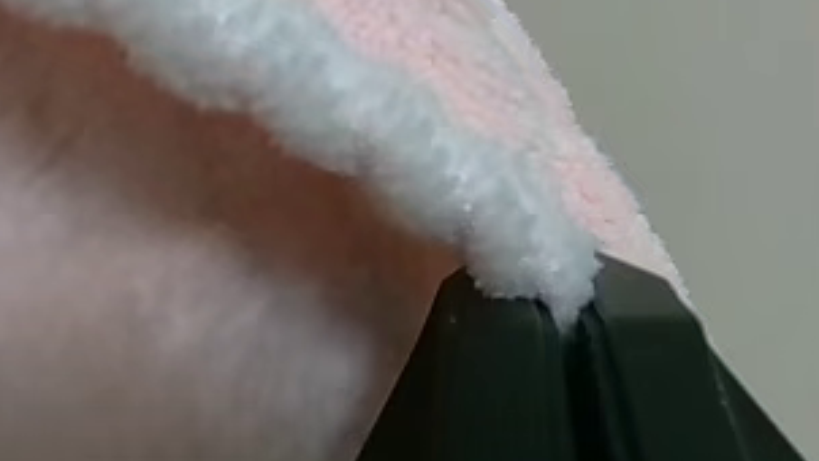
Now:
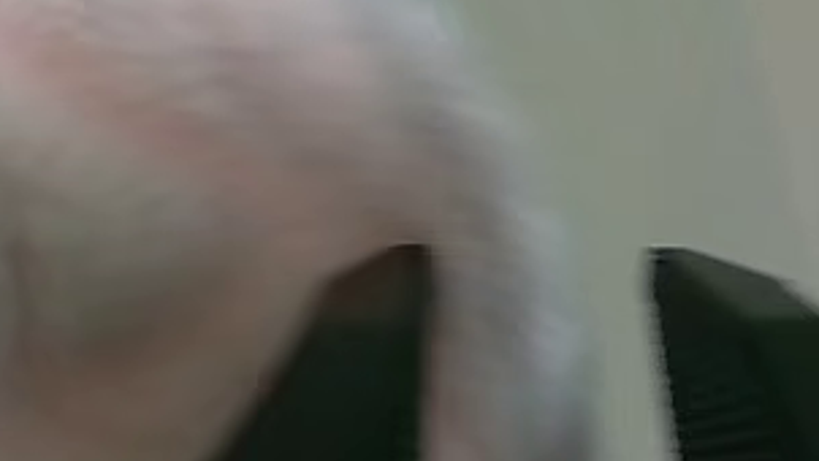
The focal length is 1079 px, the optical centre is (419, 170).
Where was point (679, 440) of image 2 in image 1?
on the gripper
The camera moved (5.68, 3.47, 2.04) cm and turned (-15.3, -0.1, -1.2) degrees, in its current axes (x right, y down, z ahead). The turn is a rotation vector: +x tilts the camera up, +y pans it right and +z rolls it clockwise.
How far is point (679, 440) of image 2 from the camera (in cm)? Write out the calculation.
In image 1: it moves with the camera, so can't triangulate
Estimated depth ≈ 9.0 cm
